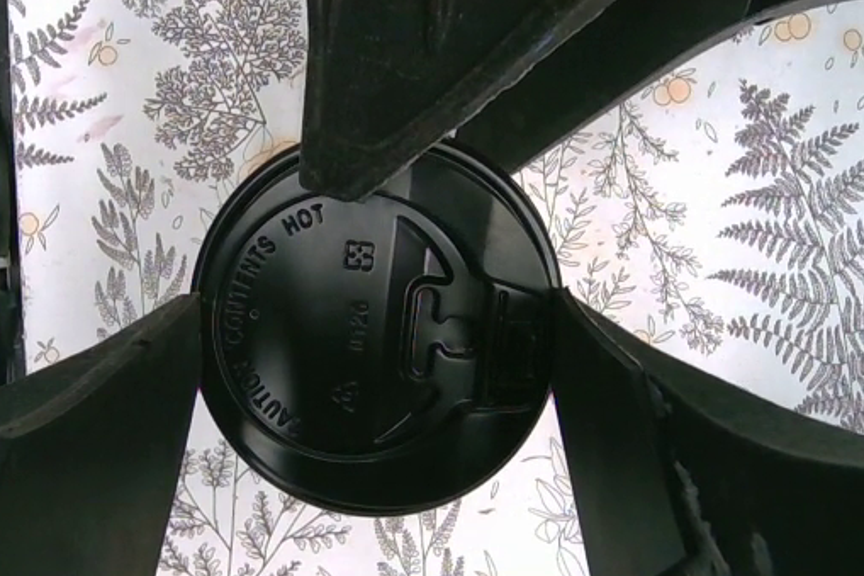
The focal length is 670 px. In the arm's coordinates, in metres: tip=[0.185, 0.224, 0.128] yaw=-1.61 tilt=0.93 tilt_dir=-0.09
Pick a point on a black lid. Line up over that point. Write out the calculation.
Black lid: pixel (375, 369)
Going straight down, the gripper lands at: (376, 310)
Offset right in the image ≈ -0.001 m
Offset up in the image ≈ -0.012 m
Image right, in the arm's axes = (cos(yaw), sin(yaw)) = (cos(-1.61), sin(-1.61)) = (-0.039, -0.999)
Image up, in the arm's axes = (-sin(yaw), cos(yaw)) = (0.999, -0.039)
Move = offset right * image right + offset up * image up = -0.001 * (-0.039, -0.999) + (-0.012) * (0.999, -0.039) = (-0.012, 0.001) m
Target = tip + move = (0.185, 0.224) + (-0.012, 0.001) = (0.173, 0.225) m
Length of the move = sqrt((-0.012)^2 + 0.001^2) = 0.012 m
Already lined up (within 0.02 m)? 0.012 < 0.02, so yes
